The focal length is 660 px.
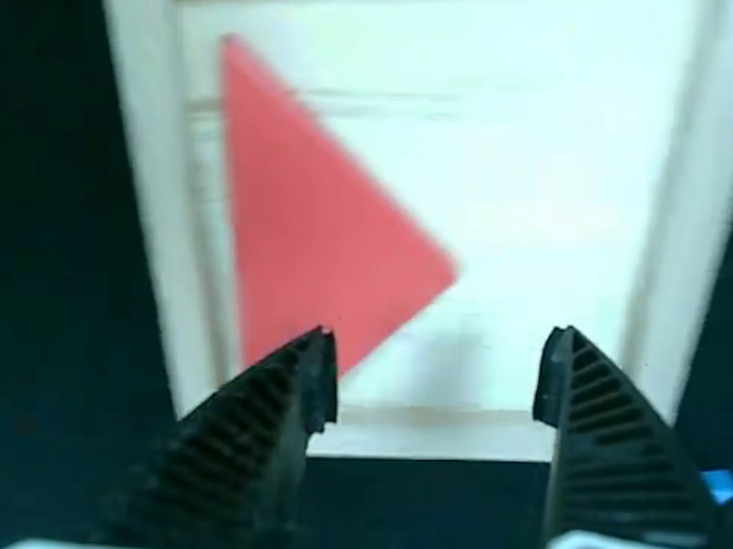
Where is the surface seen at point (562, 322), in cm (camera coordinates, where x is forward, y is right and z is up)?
(16.3, 4.9, -1.2)

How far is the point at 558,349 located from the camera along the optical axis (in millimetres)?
124

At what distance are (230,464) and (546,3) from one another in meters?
0.103

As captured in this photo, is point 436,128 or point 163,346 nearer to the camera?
point 436,128

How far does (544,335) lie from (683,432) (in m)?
0.050

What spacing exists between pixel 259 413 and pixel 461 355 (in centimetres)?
7.4

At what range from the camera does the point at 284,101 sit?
0.142 meters

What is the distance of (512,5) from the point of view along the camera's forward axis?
130 millimetres

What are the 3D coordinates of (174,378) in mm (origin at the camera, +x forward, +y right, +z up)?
(178, -50, -27)

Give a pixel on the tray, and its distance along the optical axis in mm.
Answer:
(141, 141), 147 mm

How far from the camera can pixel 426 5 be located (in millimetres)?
131

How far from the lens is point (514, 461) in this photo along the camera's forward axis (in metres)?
0.185

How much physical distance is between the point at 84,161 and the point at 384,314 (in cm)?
7.7

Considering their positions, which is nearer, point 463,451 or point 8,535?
point 463,451

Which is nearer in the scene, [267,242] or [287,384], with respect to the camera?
[287,384]

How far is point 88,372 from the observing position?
0.588ft

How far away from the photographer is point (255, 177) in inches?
5.91

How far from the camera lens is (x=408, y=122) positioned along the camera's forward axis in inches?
5.61
